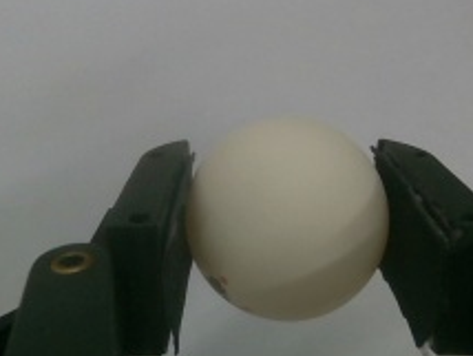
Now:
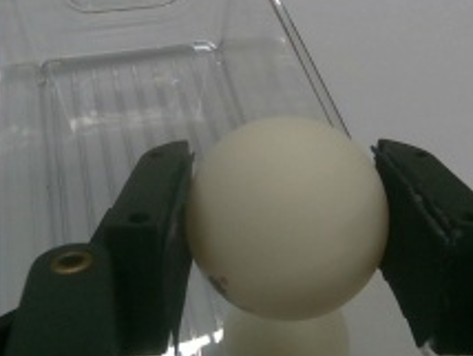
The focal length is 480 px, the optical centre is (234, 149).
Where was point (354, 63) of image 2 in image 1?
[2, 101]
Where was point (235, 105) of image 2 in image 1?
out of view
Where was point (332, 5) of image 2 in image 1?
out of view
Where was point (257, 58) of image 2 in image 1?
out of view
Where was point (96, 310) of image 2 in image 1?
on the gripper
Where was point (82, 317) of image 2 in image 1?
on the gripper
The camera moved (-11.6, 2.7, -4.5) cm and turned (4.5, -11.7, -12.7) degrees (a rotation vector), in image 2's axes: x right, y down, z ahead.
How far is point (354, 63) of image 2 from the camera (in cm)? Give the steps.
Same point in image 1: (2, 101)
Lens distortion: small
Corrected for the turn = (2, 101) rotated by (-4.5, 11.7, 12.7) degrees = (125, 105)
Disparity in x = 125 - 354 = -229 px
Pixels from centre = 125 - 234 = -109 px
Depth = (focal length · move right - pixels from centre · move ahead) / disparity = (480 · (-11.6) - (-109) · (-4.5)) / (-229) = (-5568 - 490.5) / (-229) = -6058.5 / (-229) = 26.5 cm
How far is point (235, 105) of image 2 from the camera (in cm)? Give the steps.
Same point in image 1: out of view, so can't triangulate
Estimated depth ≈ 23.7 cm
